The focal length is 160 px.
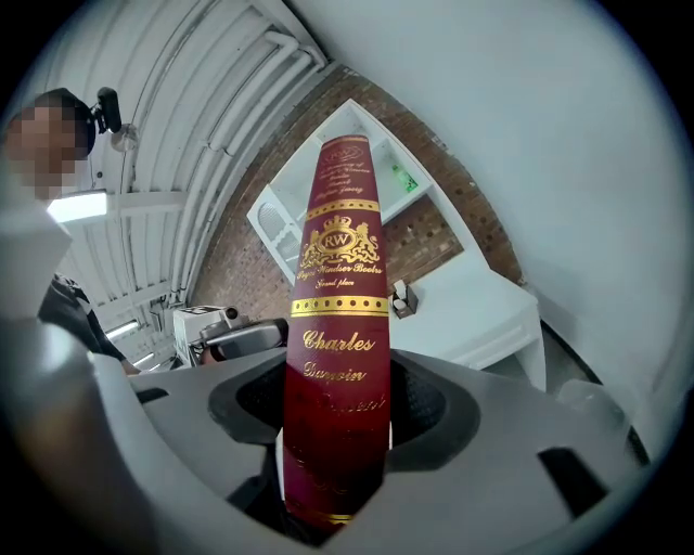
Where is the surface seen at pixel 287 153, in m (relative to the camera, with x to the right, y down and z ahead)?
(-0.470, -0.995, 1.147)

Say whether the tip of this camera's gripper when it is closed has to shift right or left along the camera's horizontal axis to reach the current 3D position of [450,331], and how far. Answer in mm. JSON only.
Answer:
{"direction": "right", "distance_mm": 421}

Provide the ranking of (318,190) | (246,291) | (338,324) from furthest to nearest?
(246,291)
(318,190)
(338,324)

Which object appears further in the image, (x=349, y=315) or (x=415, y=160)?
(x=415, y=160)

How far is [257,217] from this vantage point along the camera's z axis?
3.349 feet

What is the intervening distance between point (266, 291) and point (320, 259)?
5.817ft

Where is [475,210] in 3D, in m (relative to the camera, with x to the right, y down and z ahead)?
(0.823, -0.389, 0.831)

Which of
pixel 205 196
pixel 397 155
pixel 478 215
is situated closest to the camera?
pixel 397 155

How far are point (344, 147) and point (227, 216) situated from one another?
81.33 inches

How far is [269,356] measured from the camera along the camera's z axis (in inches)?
2.78

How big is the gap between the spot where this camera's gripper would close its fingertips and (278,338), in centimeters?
7.0

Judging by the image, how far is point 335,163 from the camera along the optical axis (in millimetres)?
100

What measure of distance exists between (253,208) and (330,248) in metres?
1.207

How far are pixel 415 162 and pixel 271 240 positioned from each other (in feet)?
3.127

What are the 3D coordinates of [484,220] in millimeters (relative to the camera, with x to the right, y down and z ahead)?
(884, -330, 825)

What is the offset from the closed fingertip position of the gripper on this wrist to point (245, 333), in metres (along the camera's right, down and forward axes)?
(-0.092, 0.008, 0.038)

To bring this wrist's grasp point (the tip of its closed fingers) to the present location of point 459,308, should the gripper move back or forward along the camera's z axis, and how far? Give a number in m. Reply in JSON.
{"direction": "forward", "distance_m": 0.515}

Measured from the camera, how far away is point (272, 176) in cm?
125.1

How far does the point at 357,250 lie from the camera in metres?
0.079

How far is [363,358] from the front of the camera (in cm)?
6.4

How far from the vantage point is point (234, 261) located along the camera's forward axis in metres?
1.715

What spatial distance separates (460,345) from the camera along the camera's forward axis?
465mm

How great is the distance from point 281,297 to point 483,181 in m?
1.852

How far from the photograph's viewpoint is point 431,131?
0.780m

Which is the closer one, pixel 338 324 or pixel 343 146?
pixel 338 324

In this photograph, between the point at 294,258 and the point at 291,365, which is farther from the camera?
the point at 294,258

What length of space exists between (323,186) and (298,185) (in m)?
1.213
